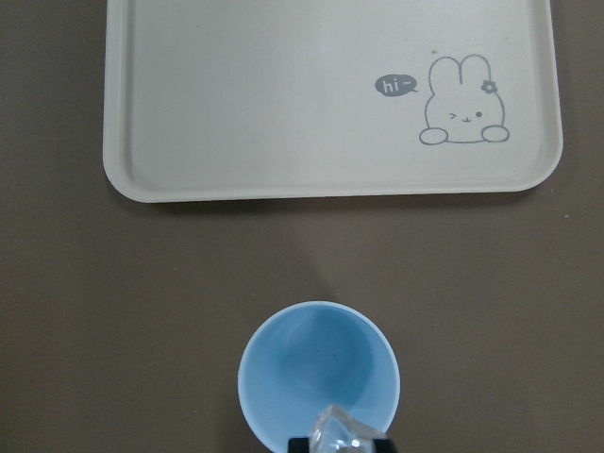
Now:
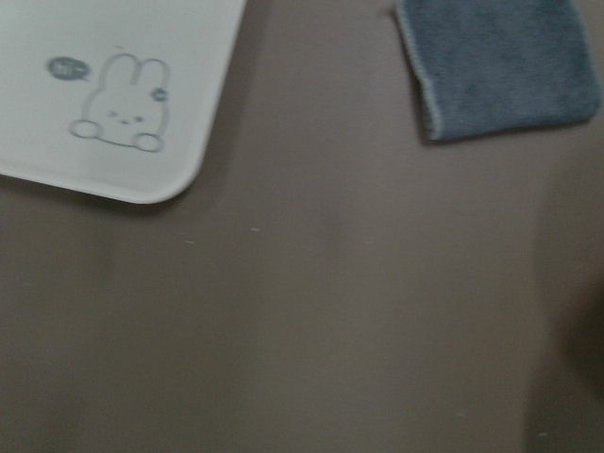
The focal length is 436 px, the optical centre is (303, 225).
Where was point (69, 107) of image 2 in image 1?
[410, 120]
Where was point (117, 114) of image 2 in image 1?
[457, 115]
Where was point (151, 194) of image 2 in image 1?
[521, 181]
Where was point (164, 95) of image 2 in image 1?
[493, 86]
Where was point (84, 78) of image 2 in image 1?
[414, 90]
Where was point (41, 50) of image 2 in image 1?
[365, 75]
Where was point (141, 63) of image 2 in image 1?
[461, 62]
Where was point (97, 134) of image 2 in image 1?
[446, 138]
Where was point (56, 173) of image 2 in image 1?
[420, 183]
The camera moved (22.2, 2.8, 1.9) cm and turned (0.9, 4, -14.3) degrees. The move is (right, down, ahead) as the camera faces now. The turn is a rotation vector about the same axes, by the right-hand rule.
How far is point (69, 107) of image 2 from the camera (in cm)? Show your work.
Match in image 1: (410, 120)
Lens distortion: small
Without the rotation = (410, 120) rotated by (-0.9, -4, 14.3) degrees = (399, 154)
Shift in x = 399 - 69 = 330 px
Pixels from centre = 399 - 303 = 96 px
Depth = (focal length * move right - pixels from centre * move ahead) / shift = (436 * 22.2 - 96 * 1.9) / 330 = (9679.2 - 182.4) / 330 = 9496.8 / 330 = 28.8 cm
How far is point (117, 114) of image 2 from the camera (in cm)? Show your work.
Match in image 1: (457, 115)
Lens distortion: small
Without the rotation = (457, 115) rotated by (-0.9, -4, 14.3) degrees = (444, 161)
Shift in x = 444 - 117 = 327 px
Pixels from centre = 444 - 303 = 141 px
Depth = (focal length * move right - pixels from centre * move ahead) / shift = (436 * 22.2 - 141 * 1.9) / 327 = (9679.2 - 267.9) / 327 = 9411.3 / 327 = 28.8 cm
